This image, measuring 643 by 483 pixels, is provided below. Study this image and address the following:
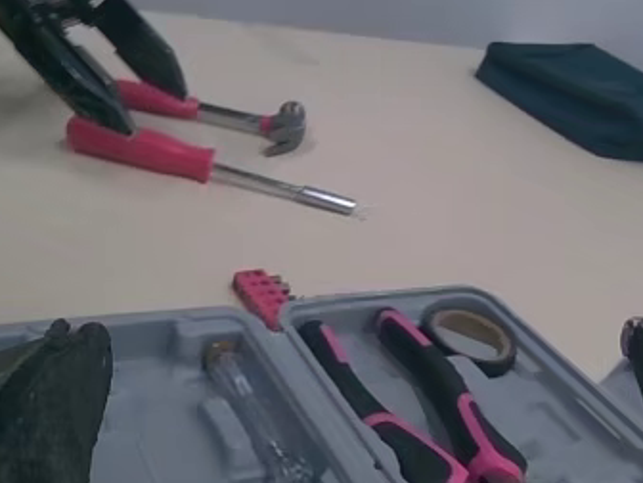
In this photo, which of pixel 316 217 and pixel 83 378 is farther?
pixel 316 217

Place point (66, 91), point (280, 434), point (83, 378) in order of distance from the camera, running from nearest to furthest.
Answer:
point (83, 378) < point (280, 434) < point (66, 91)

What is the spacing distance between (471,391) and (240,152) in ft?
0.864

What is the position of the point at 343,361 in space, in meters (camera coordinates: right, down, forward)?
(0.009, 0.047, 0.303)

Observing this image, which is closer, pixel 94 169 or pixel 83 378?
pixel 83 378

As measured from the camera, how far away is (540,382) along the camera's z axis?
340mm

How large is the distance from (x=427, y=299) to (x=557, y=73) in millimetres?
515

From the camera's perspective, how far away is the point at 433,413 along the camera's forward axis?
0.299 m

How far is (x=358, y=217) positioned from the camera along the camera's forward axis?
0.474m

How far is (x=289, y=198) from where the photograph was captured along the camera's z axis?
0.473m

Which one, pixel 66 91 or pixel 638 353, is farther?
pixel 66 91

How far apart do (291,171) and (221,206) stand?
8.5 centimetres

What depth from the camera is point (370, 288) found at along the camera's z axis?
402 millimetres

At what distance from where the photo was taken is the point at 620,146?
2.436 ft

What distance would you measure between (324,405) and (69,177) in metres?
0.222

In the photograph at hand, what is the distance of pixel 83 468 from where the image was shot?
0.287 feet

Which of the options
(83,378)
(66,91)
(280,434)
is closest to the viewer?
(83,378)

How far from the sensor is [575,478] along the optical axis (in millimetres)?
283

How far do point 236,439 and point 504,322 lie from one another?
0.526 feet

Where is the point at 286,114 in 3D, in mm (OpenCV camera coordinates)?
(-25, -92, 548)

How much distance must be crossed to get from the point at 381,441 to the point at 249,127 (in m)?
0.326

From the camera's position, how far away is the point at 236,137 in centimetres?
53.5

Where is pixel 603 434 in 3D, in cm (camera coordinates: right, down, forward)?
(11.7, 7.9, 31.0)
